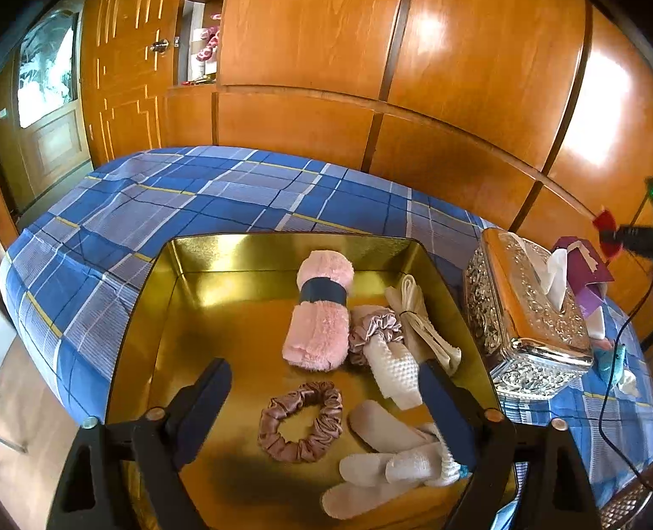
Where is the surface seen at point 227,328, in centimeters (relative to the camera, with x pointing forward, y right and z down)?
(22.6, -9.4, 5.9)

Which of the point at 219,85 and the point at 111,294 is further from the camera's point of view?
the point at 219,85

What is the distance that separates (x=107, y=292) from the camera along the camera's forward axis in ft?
0.73

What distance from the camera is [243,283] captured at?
26.6 cm

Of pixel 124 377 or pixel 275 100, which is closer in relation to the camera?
pixel 124 377

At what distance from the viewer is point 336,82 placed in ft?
1.41

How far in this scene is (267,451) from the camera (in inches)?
5.51

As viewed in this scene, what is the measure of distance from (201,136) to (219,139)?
0.212ft

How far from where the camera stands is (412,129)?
45.5 centimetres

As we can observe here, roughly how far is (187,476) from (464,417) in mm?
194

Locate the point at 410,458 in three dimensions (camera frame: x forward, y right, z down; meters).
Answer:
(0.126, 0.055, 0.123)

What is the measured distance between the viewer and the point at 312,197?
417mm

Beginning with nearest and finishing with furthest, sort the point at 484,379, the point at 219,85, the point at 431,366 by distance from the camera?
1. the point at 431,366
2. the point at 484,379
3. the point at 219,85

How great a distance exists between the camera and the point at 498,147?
41.0cm

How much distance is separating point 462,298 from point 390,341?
0.14 metres

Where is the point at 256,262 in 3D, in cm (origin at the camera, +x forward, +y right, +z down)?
(27.3, -7.6, -0.4)

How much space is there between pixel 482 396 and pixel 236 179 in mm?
481

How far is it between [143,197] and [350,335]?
433 mm

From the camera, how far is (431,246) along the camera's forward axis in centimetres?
36.7

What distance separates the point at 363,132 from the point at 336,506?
1.917ft

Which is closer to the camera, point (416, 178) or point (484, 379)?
point (484, 379)

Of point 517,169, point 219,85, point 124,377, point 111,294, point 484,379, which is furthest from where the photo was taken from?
point 219,85

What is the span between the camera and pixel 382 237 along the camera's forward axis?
277mm
